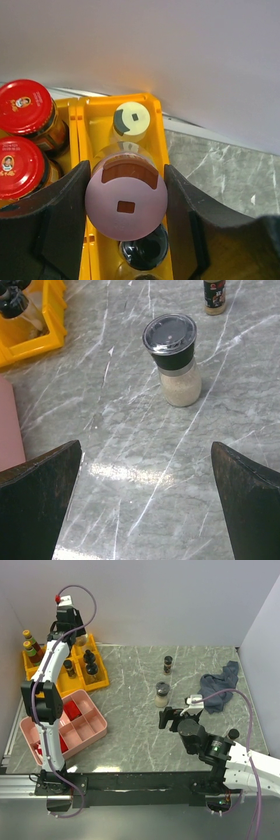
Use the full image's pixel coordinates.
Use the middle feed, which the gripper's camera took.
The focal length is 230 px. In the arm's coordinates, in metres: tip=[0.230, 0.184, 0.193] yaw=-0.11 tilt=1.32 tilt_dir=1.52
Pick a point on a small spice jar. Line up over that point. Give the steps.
Small spice jar: at (214, 294)
Where the gripper would land: (185, 488)
Gap right in the image ≈ 0.074 m
Gap up in the image ≈ 0.311 m
Image right, in the arm's axes = (cos(yaw), sin(yaw)) = (cos(-0.11), sin(-0.11)) = (0.994, -0.110)
Image up, in the arm's axes = (-sin(yaw), cos(yaw)) = (0.110, 0.994)
Move = gap right × image right + gap up × image up = 0.074 × (0.994, -0.110) + 0.311 × (0.110, 0.994) = (0.108, 0.301) m
Target = tip + move = (0.230, 0.184) + (0.108, 0.301) = (0.338, 0.485) m
Length of the move = √(0.108² + 0.301²) = 0.320 m
Lined up already (within 0.02 m)? 0.320 ≥ 0.02, so no
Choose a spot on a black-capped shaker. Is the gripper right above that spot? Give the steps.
Black-capped shaker: at (174, 358)
Where the gripper would land: (185, 488)
Gap right in the image ≈ 0.012 m, after correcting for the viewing angle (in raw pixels, the point is left of the landing spot)
Gap up in the image ≈ 0.124 m
Image right, in the arm's axes = (cos(yaw), sin(yaw)) = (cos(-0.11), sin(-0.11)) = (0.994, -0.110)
Image up, in the arm's axes = (-sin(yaw), cos(yaw)) = (0.110, 0.994)
Move = gap right × image right + gap up × image up = 0.012 × (0.994, -0.110) + 0.124 × (0.110, 0.994) = (0.026, 0.122) m
Target = tip + move = (0.230, 0.184) + (0.026, 0.122) = (0.256, 0.306) m
Length of the move = √(0.026² + 0.122²) = 0.125 m
Lined up (within 0.02 m)? 0.125 ≥ 0.02, so no
